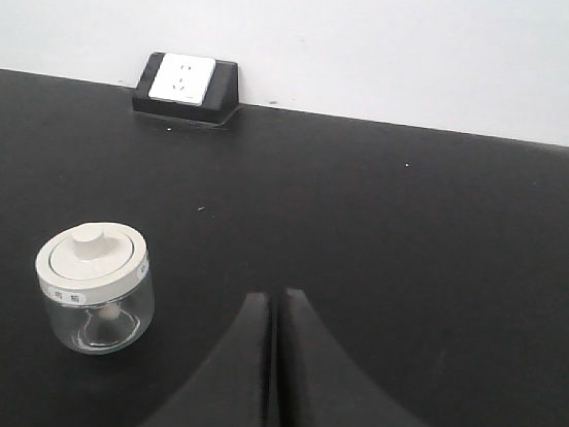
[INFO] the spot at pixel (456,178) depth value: 26 in.
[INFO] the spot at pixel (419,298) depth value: 19 in.
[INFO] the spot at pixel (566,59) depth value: 26 in.
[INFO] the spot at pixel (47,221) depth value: 22 in.
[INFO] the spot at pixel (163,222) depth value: 22 in.
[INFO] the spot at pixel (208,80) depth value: 30 in.
